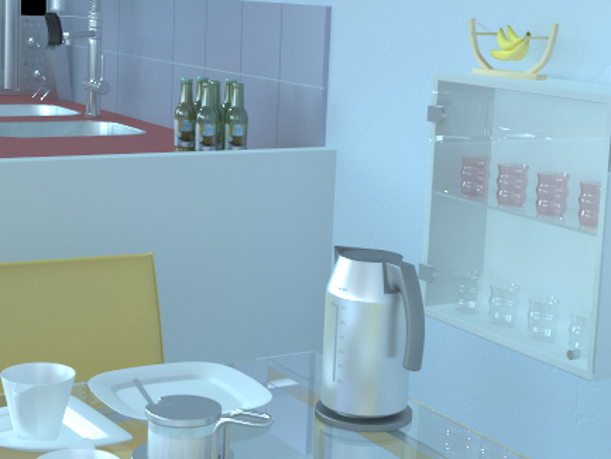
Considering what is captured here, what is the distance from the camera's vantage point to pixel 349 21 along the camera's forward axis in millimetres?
2759

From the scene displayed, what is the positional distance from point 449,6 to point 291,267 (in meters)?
0.72

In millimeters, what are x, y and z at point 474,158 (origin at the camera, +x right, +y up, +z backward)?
(295, 123, -2174)

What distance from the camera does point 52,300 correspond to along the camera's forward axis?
206 cm

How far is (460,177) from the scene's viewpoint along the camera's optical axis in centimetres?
221

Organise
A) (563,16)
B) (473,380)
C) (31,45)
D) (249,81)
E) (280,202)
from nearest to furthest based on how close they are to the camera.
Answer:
(563,16) → (473,380) → (280,202) → (249,81) → (31,45)

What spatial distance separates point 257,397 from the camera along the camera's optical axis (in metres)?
1.72

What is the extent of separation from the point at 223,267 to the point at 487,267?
29.8 inches

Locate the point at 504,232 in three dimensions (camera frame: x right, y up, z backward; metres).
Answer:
(0.34, 0.00, -2.12)

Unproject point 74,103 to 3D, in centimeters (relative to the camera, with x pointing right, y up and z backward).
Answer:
(-76, 41, -409)

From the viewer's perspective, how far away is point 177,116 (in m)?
2.90

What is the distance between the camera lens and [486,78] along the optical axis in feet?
7.01

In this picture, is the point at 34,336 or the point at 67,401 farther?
the point at 34,336

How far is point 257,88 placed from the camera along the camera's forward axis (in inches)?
122

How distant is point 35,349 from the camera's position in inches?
80.4

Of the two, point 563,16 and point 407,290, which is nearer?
point 407,290

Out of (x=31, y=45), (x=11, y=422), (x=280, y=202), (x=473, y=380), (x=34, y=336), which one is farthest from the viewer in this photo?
(x=31, y=45)

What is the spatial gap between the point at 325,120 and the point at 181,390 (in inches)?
47.9

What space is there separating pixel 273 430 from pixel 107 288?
1.86ft

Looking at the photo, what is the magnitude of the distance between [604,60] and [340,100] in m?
0.82

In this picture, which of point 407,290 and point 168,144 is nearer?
point 407,290

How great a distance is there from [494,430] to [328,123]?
0.82 metres

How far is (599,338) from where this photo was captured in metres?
1.96
